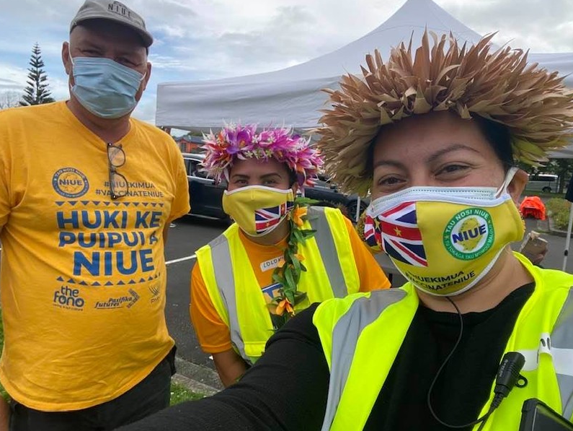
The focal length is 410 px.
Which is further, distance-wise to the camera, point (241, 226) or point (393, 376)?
point (241, 226)

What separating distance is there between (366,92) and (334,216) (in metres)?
1.07

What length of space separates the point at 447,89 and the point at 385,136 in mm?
212

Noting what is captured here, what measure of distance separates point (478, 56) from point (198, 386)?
3.40 metres

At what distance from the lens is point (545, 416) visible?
0.74 meters

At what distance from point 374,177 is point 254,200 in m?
0.84

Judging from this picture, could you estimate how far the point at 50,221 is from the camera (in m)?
1.60

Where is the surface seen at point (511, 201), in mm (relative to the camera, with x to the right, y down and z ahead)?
(663, -42, 1202)

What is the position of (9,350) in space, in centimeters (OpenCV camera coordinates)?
(-114, 56, 168)

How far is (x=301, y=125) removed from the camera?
3669mm

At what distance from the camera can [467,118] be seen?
1.13 m

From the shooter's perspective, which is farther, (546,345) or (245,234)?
(245,234)

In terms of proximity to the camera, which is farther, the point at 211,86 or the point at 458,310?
the point at 211,86

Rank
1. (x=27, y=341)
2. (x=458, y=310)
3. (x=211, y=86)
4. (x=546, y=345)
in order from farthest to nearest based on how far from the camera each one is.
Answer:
1. (x=211, y=86)
2. (x=27, y=341)
3. (x=458, y=310)
4. (x=546, y=345)

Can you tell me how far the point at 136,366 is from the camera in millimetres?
1846

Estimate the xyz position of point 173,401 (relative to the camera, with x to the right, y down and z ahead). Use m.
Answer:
(-0.90, 1.48, 3.25)

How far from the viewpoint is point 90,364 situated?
1.68m

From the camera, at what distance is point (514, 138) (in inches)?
48.6

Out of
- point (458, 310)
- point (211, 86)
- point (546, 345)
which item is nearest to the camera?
point (546, 345)

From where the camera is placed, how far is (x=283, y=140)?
212 centimetres

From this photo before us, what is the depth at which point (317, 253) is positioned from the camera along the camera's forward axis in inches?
81.4

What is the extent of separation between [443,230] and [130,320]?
4.37 ft

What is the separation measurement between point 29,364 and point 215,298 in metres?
0.77
